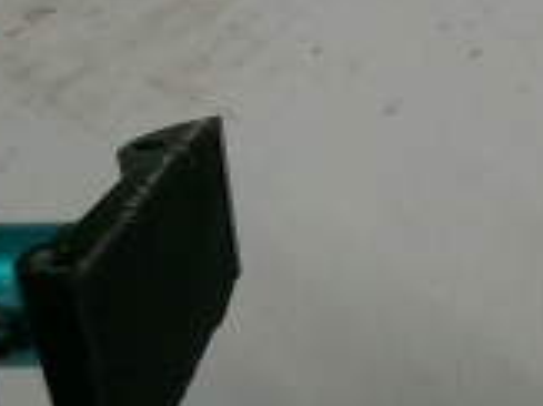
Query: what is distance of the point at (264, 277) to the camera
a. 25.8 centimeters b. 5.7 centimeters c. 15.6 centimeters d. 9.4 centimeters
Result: c. 15.6 centimeters
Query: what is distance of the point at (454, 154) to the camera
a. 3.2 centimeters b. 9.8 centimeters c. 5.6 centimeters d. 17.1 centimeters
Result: d. 17.1 centimeters
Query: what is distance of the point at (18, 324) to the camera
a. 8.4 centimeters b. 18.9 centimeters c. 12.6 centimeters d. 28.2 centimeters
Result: a. 8.4 centimeters
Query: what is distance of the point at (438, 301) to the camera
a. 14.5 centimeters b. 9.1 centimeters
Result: a. 14.5 centimeters
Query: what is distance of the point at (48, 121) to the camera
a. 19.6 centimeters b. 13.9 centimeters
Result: a. 19.6 centimeters
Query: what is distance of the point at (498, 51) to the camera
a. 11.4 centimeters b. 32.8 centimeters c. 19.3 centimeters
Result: c. 19.3 centimeters
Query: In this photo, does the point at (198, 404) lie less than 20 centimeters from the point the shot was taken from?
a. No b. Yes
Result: b. Yes
